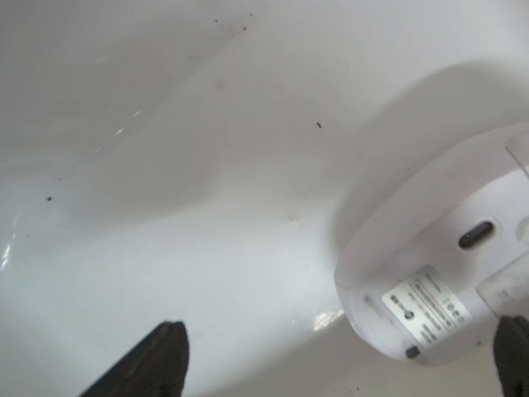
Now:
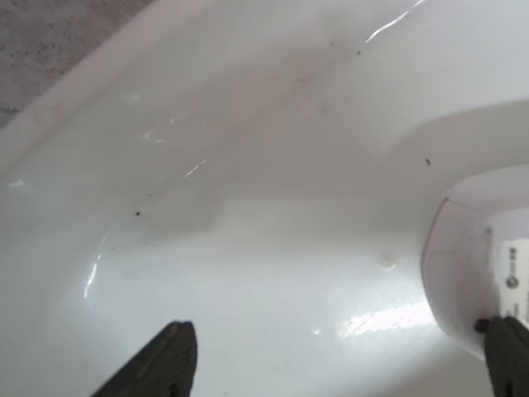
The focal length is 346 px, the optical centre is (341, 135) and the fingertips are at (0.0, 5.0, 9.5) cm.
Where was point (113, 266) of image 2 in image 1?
[32, 254]
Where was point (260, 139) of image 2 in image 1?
[161, 119]
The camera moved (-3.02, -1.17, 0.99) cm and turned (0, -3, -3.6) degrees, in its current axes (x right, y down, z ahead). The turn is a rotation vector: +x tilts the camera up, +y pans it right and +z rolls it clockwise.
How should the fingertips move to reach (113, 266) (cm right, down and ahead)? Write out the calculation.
Match in image 1: (32, 254)
Lens distortion: small
With the camera's turn undone = (32, 254) rotated by (0, 3, 3.6) degrees = (57, 231)
Shift in x = 57 - 113 = -56 px
Pixels from centre = 57 - 341 = -284 px
Depth = (focal length * move right - pixels from centre * move ahead) / shift = (346 * (-3.02) - (-284) * 0.99) / (-56) = (-1044.92 - (-281.16)) / (-56) = -763.76 / (-56) = 13.6 cm
Right of the camera ~ -9.0 cm
Down from the camera ~ 4.8 cm
Offset = (right, down, depth) - fingertips = (-9.0, 4.8, 13.6) - (0.0, 5.0, 9.5) = (-9.0, -0.2, 4.1) cm
Is that point where the fingertips would close? no
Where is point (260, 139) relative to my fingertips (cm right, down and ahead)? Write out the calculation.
Match in image 1: (161, 119)
Lens distortion: small
With the camera's turn undone = (161, 119) rotated by (0, 3, 3.6) degrees = (185, 109)
Shift in x = 185 - 260 = -75 px
Pixels from centre = 185 - 341 = -156 px
Depth = (focal length * move right - pixels from centre * move ahead) / shift = (346 * (-3.02) - (-156) * 0.99) / (-75) = (-1044.92 - (-154.44)) / (-75) = -890.48 / (-75) = 11.9 cm
Right of the camera = (x - centre x) * depth / focal length = (260 - 341) * 11.9 / 346 = -2.8 cm
Down from the camera = (y - centre y) * depth / focal length = (139 - 135) * 11.9 / 346 = 0.1 cm
Offset = (right, down, depth) - fingertips = (-2.8, 0.1, 11.9) - (0.0, 5.0, 9.5) = (-2.8, -4.9, 2.4) cm
Is that point where the fingertips would close? no
